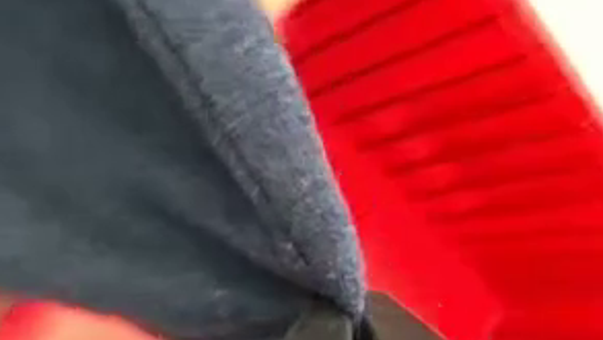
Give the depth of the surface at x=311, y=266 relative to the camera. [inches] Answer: 4.1
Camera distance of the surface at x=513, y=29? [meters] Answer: 0.406
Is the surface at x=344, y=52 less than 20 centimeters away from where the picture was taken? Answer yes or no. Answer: No.
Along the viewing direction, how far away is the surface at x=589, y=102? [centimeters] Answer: 42.8
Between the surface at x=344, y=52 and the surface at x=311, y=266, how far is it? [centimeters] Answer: 38.0
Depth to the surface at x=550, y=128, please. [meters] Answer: 0.453
